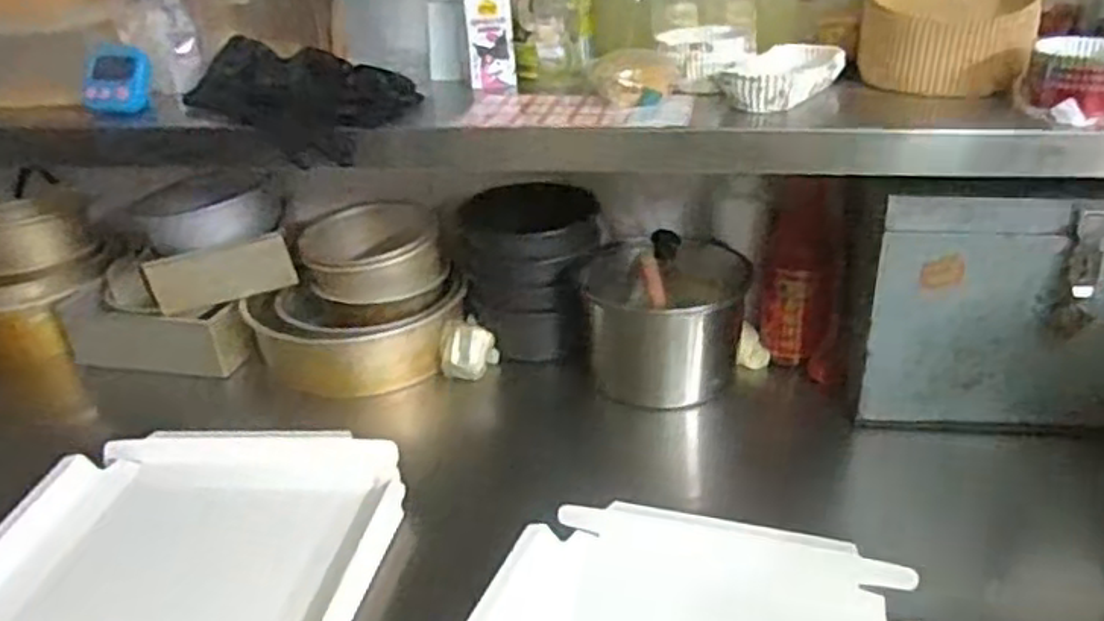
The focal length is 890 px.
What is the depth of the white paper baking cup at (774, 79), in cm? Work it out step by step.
Endpoints: (723, 97), (846, 55)
Real size ~ 11.9 cm
Size in the image = sqrt((846 - 723)**2 + (97 - 55)**2) = 130 px
Distance = focal length * real size / size in the image = 890 * 11.9 / 130 = 81.5 cm
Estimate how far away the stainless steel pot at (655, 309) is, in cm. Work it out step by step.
Endpoints: (662, 229), (662, 412)
Real size ~ 21.1 cm
Size in the image = 412 - 229 = 183 px
Distance = focal length * real size / size in the image = 890 * 21.1 / 183 = 102.6 cm
